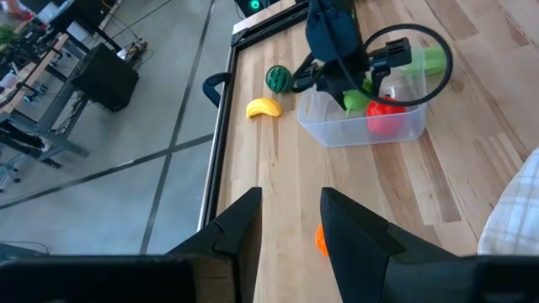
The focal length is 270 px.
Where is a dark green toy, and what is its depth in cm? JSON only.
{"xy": [280, 81], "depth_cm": 61.2}
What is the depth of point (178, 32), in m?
3.685
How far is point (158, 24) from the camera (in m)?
4.252
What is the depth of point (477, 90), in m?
0.424
